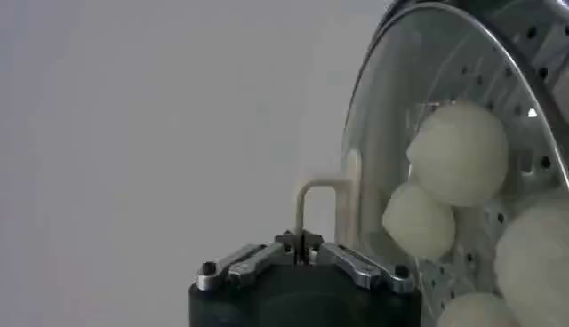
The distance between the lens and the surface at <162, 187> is 50.0cm.
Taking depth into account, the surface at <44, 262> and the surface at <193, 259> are 26.0cm apart.
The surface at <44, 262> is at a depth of 50.9cm.
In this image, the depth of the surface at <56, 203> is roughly 50.1cm.
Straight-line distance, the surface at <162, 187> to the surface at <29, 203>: 23.1cm.
